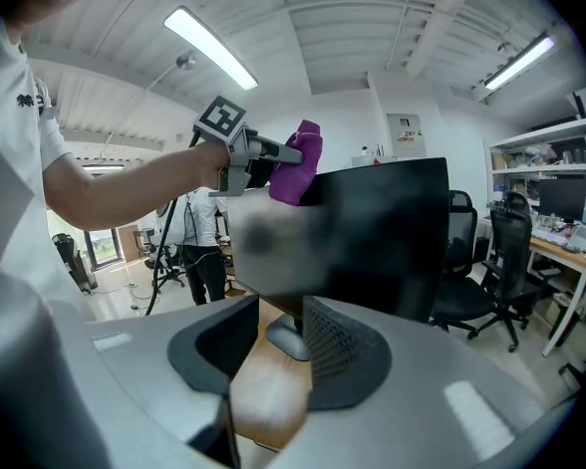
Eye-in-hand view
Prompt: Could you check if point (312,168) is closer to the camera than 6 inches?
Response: No.

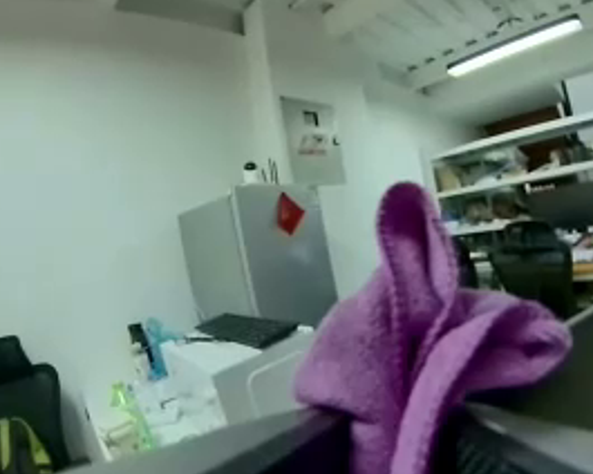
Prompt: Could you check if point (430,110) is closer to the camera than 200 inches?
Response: Yes.

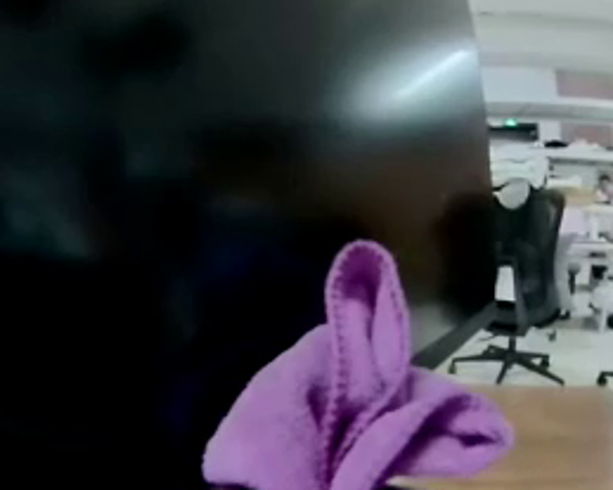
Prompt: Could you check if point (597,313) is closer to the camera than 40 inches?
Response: No.

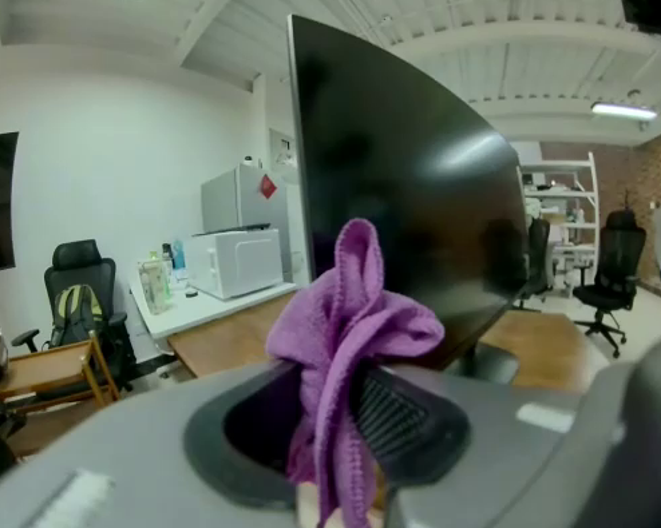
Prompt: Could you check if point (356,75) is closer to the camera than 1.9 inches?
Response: No.

